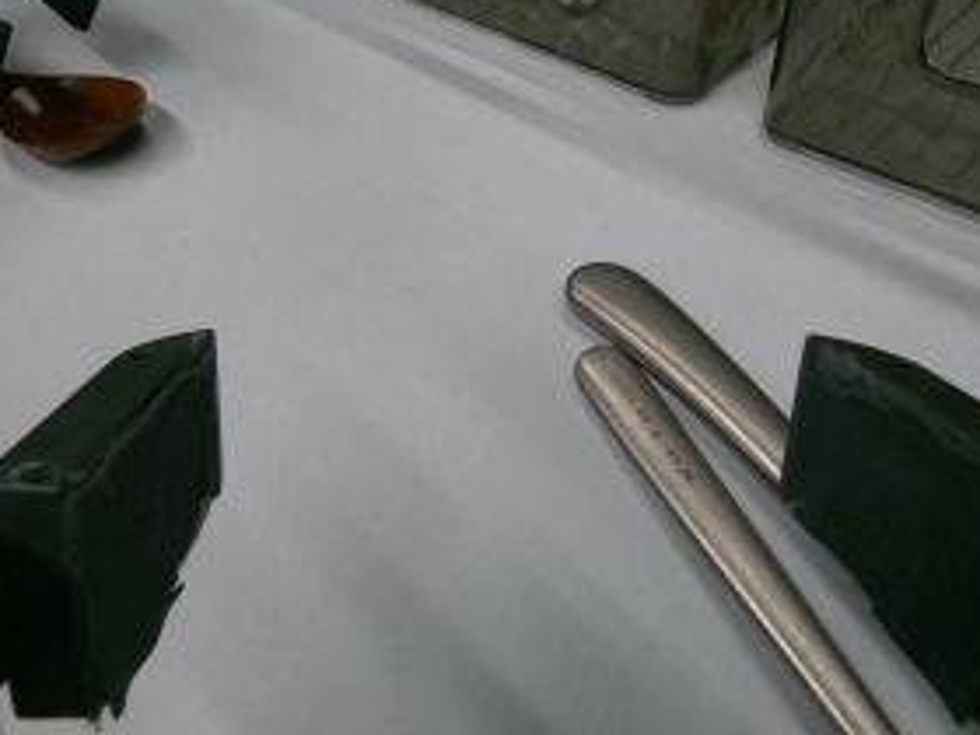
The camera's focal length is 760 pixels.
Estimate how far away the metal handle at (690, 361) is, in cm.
16.9
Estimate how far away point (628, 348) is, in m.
0.165
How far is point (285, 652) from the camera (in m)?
0.134
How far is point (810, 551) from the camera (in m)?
0.131
